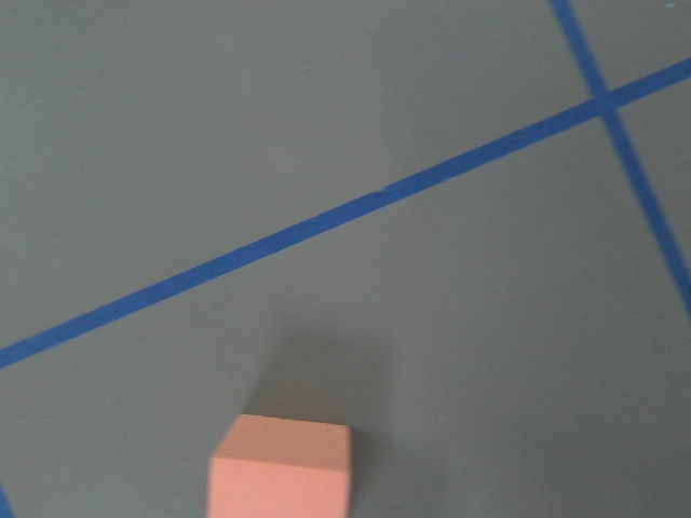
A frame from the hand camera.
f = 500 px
Question: How far are the surface at x=661, y=385 and the surface at x=610, y=24 from each other? Use a full sentence.
Answer: As the crow flies, the surface at x=661, y=385 to the surface at x=610, y=24 is 20.0 cm.

Question: What distance is the surface at x=240, y=114 from the camera at? Use a full sentence.
Answer: The surface at x=240, y=114 lies at roughly 27.3 cm from the camera.

Question: Checking: how far is the surface at x=30, y=377 from my camera right now? Use a full sentence.
Answer: The range from the camera to the surface at x=30, y=377 is 27.7 cm.

Question: Straight-line distance, the surface at x=259, y=216 to the surface at x=54, y=486? Use a full sentence.
Answer: Measured in 3D, the distance from the surface at x=259, y=216 to the surface at x=54, y=486 is 19.0 cm.

Question: Looking at this photo, what's the depth of the surface at x=610, y=24? Use a full sentence.
Answer: From the lens, the surface at x=610, y=24 is about 27.1 cm away.

Question: Find the distance between the surface at x=355, y=298 and the camera. Use a full sentence.
Answer: Relative to the camera, the surface at x=355, y=298 sits at a depth of 27.5 cm.

